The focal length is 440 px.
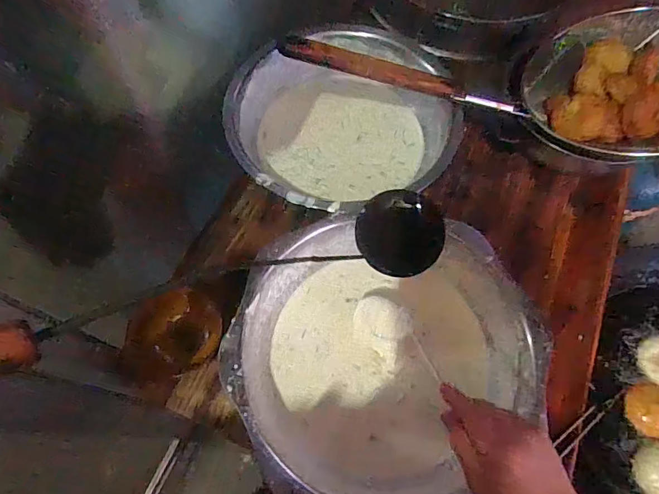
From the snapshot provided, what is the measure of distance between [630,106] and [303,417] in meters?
0.60

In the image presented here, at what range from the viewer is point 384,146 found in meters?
0.70

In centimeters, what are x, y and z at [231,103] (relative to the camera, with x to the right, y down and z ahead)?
(-14.5, -21.1, 64.2)

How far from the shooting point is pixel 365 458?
0.51 m

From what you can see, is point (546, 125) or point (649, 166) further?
point (649, 166)

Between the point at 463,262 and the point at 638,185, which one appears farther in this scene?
the point at 638,185

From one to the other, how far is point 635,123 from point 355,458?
0.58m

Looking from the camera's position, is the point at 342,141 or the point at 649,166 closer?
the point at 342,141

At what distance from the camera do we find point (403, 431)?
525mm

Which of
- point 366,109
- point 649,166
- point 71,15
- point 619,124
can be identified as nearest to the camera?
point 71,15

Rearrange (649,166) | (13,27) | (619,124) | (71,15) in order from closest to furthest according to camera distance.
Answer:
(13,27)
(71,15)
(619,124)
(649,166)

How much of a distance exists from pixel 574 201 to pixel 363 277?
0.38m

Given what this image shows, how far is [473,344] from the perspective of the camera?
1.828ft

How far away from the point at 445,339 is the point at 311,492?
253 millimetres

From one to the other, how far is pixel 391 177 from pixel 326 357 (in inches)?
11.61

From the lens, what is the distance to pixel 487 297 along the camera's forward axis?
0.55 metres

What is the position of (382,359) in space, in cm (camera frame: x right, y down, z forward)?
(6.8, 14.4, 55.8)

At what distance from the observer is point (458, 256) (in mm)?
578

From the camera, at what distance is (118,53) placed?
1.812 ft

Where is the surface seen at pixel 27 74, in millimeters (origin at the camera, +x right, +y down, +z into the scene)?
(-323, -184, 466)

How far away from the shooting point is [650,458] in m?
0.65

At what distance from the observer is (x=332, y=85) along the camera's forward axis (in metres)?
0.75

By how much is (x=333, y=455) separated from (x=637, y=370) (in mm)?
526
